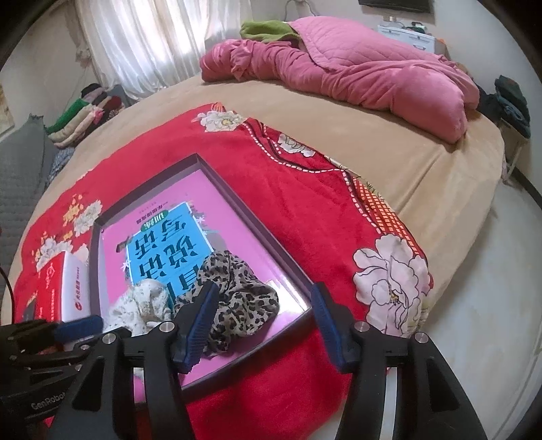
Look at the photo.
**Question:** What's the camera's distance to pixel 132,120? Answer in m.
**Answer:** approximately 0.81 m

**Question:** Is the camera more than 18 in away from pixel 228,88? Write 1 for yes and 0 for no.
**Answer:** 1

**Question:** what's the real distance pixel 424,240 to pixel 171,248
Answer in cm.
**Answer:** approximately 30 cm

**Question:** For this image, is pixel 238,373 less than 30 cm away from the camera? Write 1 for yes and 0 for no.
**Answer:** 1

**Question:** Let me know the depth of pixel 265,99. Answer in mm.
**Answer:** approximately 535 mm

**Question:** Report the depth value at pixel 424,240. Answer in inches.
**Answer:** approximately 7 in

